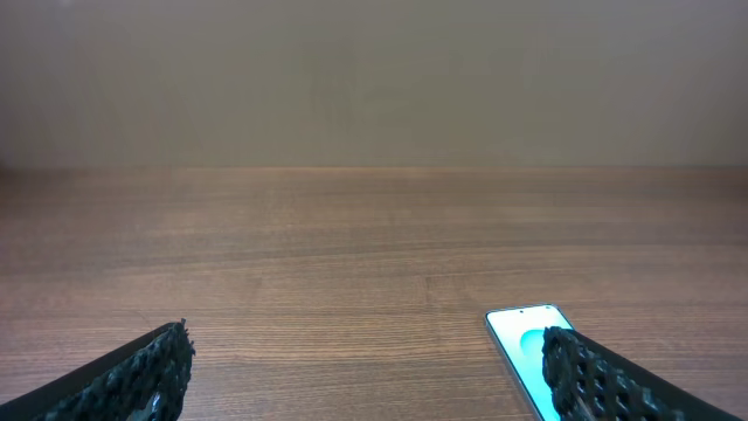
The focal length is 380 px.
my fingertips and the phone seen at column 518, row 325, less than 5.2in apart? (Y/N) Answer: N
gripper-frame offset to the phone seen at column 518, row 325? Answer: right 4.8in, then down 6.1in, then forward 6.9in
